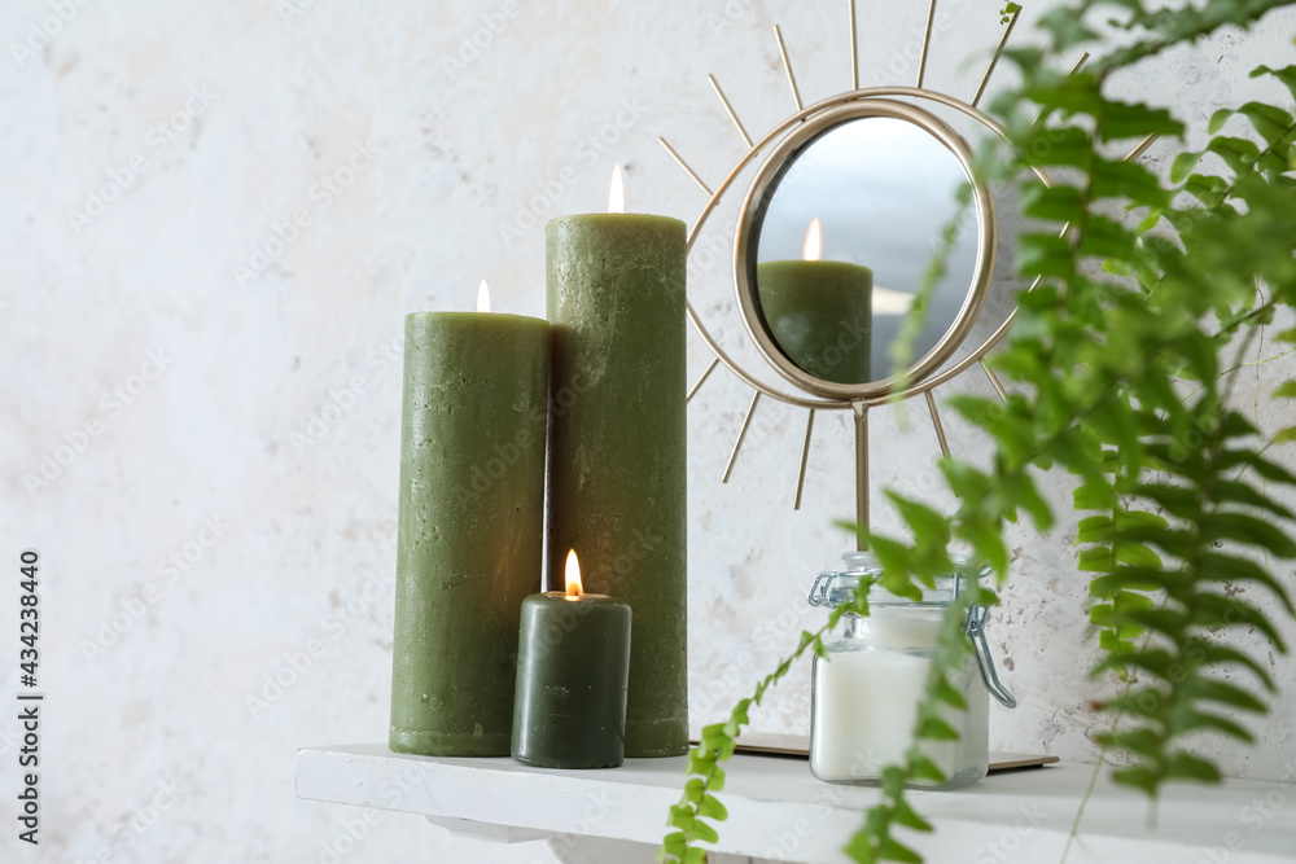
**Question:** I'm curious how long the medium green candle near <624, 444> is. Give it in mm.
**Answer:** around 254 millimeters

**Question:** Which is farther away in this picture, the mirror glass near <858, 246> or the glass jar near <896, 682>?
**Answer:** That's the mirror glass.

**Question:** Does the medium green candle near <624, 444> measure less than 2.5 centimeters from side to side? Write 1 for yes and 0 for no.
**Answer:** 0

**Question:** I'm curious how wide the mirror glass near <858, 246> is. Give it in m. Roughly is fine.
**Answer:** Around 0.11 meters across.

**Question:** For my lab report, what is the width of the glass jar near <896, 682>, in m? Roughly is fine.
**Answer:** 0.08 meters wide.

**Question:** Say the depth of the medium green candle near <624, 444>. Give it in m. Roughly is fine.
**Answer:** Depth: 0.87 meters.

